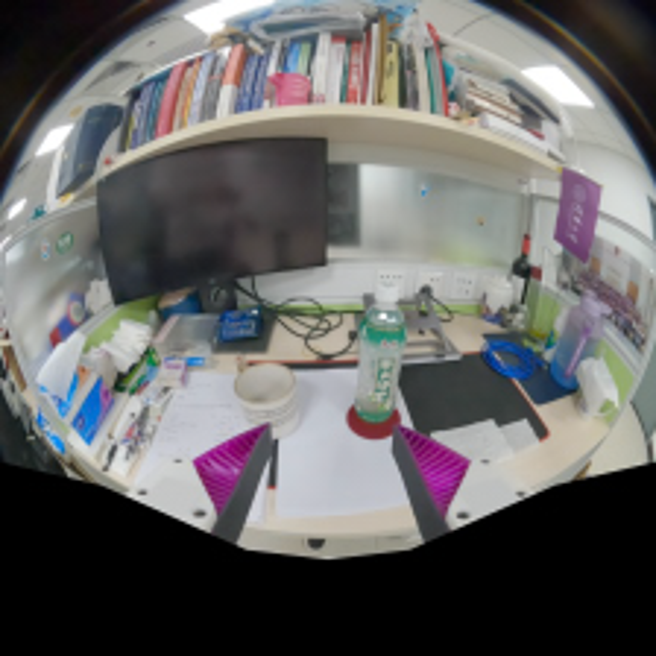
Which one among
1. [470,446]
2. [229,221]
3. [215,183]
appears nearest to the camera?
[470,446]

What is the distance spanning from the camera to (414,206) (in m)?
0.608

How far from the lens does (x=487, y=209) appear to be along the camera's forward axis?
59.3 cm

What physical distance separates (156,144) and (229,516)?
22.07 inches

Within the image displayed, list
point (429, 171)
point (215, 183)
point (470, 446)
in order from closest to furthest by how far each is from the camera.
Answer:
point (470, 446)
point (215, 183)
point (429, 171)

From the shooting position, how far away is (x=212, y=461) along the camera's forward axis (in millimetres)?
101

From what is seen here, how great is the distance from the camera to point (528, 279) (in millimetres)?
582

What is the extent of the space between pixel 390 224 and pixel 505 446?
587 mm

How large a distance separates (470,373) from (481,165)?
1.869ft

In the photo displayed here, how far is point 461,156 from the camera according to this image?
49.4 centimetres

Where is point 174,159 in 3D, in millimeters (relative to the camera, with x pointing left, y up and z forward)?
(324, 350, 369)

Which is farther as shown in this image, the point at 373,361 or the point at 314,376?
the point at 314,376

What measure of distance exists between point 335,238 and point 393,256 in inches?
6.69

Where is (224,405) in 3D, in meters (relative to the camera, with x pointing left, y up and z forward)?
(0.185, -0.139, 0.412)

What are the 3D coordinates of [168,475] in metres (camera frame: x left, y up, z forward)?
(0.067, -0.062, 0.077)

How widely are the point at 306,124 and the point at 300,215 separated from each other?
21.9cm

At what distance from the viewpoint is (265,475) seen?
300mm

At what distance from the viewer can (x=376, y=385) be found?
326 millimetres

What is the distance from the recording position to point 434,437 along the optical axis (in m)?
0.346

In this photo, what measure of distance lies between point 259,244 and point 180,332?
0.274 meters

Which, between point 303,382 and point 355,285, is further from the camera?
point 355,285

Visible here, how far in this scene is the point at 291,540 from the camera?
28.45 inches

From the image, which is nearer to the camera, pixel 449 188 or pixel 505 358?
pixel 505 358
